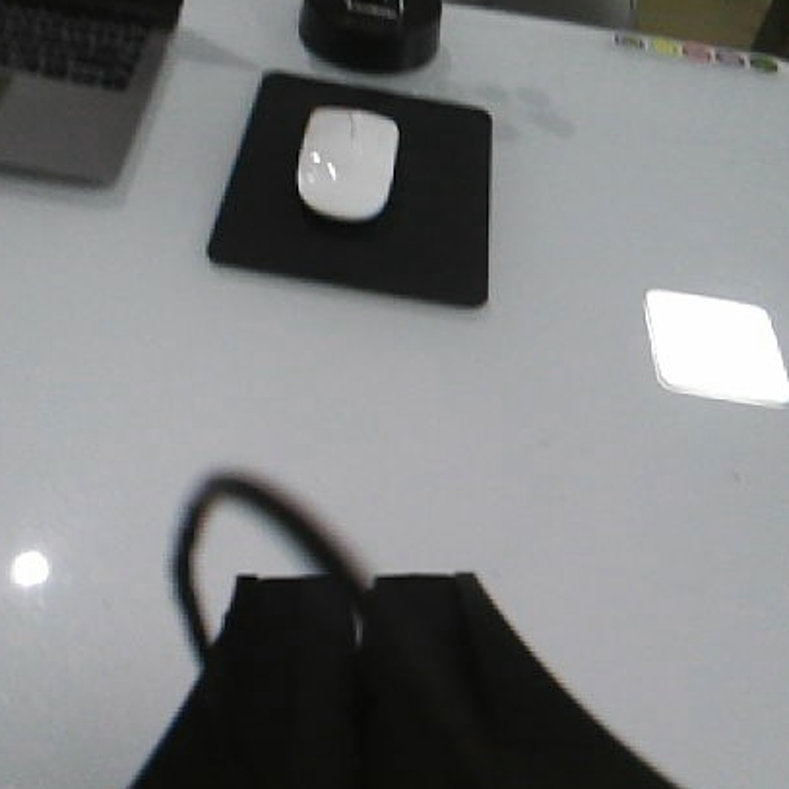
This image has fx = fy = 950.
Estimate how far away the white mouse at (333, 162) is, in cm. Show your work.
True size ≈ 5.9 cm
Opposite edges: (299, 156), (392, 172)
Apparent size = √((392 − 299)² + (172 − 156)²) = 94 px
Distance from the camera = focal length × true size / apparent size = 950 × 5.9 / 94 = 59.6 cm
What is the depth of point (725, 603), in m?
0.436
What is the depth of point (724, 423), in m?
0.513
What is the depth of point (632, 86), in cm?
74.3
